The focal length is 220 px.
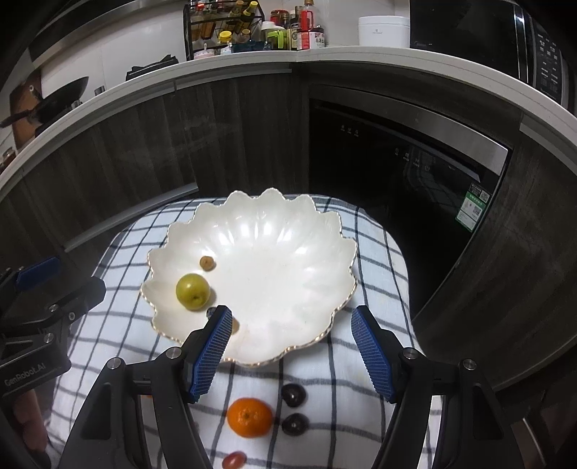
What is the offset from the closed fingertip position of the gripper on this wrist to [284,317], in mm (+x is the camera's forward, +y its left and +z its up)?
(142, 9, -49)

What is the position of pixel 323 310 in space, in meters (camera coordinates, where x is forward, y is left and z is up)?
(0.250, -0.037, -0.071)

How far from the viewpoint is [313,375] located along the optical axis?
222 mm

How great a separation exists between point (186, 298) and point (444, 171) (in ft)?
1.551

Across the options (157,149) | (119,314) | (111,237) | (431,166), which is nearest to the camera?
(119,314)

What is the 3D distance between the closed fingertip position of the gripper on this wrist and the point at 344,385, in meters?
0.150

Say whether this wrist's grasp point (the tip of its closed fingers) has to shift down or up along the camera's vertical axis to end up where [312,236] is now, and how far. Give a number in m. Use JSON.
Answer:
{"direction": "up", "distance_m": 0.056}

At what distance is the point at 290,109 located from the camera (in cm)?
63.5

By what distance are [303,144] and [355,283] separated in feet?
2.128

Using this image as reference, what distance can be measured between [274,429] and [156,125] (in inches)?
27.89

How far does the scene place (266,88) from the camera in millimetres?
551

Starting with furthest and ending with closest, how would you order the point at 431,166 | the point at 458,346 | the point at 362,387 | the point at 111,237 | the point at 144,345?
the point at 111,237 → the point at 458,346 → the point at 431,166 → the point at 144,345 → the point at 362,387

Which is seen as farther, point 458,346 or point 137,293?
point 458,346

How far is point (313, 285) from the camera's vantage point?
0.986ft

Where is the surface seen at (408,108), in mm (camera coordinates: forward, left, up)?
(328, -229, 275)

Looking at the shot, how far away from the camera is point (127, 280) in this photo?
319 mm

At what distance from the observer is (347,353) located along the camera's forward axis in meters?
0.235

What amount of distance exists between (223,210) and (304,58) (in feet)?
1.713

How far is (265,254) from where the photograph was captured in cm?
35.2

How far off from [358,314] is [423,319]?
0.546 m

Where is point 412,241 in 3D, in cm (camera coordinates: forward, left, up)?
(48.0, -29.2, 1.7)

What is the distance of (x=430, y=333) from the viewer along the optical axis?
49.0 cm

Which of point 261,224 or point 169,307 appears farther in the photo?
point 261,224

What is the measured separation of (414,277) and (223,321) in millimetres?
541

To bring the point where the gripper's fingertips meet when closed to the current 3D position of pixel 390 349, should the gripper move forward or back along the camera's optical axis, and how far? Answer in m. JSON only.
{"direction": "back", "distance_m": 0.052}

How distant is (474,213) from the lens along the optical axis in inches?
11.58

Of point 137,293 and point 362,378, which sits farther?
point 137,293
